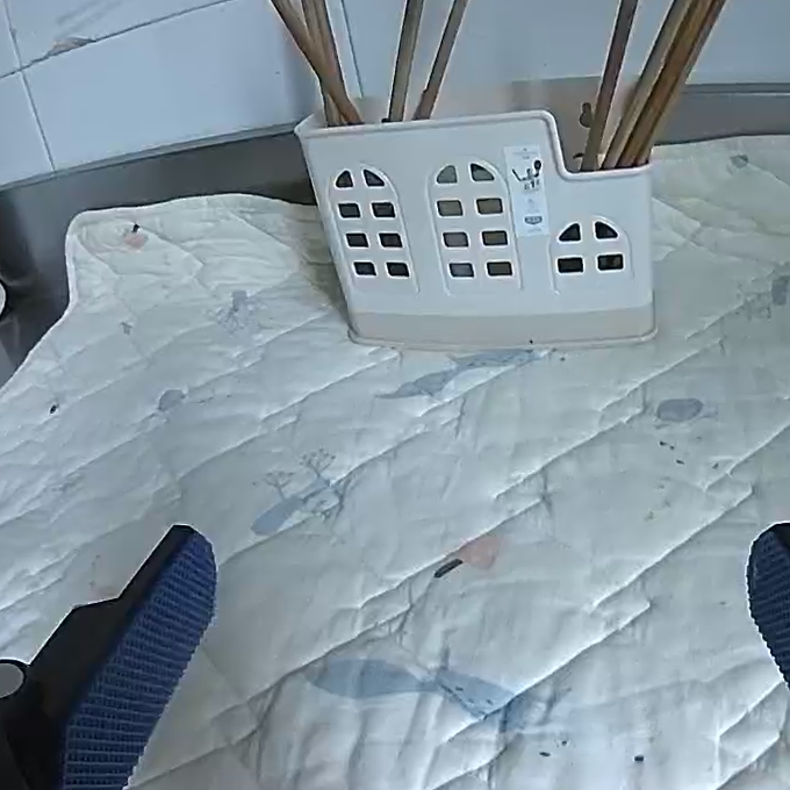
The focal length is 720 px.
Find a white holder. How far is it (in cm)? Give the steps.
Position in the image: (462, 232)
Edge pixels: (324, 227), (650, 217)
Apparent span = sqrt((650 - 324)**2 + (227 - 217)**2) = 326 px
Actual span ~ 18.8 cm
Depth = focal length * actual span / apparent span = 720 * 18.8 / 326 = 41.5 cm
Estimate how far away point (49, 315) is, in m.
0.609
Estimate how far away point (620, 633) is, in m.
0.252
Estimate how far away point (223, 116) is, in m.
0.530
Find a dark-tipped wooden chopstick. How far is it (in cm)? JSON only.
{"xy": [436, 74], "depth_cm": 40.0}
